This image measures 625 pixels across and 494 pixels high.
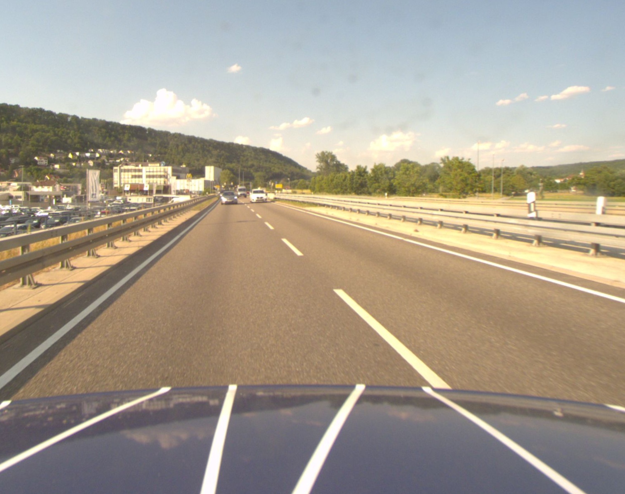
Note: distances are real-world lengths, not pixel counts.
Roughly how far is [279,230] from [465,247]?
20.3ft

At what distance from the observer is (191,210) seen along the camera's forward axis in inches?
1060

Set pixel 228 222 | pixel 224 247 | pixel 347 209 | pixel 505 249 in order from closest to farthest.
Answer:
1. pixel 505 249
2. pixel 224 247
3. pixel 228 222
4. pixel 347 209

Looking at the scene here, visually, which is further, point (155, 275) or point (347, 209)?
point (347, 209)

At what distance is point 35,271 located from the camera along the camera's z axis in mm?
4964

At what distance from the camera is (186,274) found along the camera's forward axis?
23.9 ft

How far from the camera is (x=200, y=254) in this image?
9.56 metres

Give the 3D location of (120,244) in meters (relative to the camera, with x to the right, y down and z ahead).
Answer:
(-5.59, 0.01, 10.17)

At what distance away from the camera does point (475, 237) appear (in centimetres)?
1150

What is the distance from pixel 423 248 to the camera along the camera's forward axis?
1012 centimetres

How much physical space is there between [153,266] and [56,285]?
2288mm

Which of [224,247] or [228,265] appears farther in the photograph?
[224,247]

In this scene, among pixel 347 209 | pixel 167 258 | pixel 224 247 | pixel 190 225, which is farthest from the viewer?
pixel 347 209

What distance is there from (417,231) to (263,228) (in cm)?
545

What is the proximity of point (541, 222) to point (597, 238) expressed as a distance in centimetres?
166

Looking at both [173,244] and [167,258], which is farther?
[173,244]

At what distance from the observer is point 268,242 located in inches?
434

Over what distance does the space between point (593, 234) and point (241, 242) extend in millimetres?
8113

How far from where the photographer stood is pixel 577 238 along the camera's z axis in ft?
27.7

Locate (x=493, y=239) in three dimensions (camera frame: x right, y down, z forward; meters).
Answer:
(4.53, -0.26, 11.12)

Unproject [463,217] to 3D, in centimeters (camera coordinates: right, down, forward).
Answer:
(410, -90, 1185)

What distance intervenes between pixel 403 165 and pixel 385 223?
63824 millimetres

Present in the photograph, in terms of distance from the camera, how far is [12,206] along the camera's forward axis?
6658 centimetres
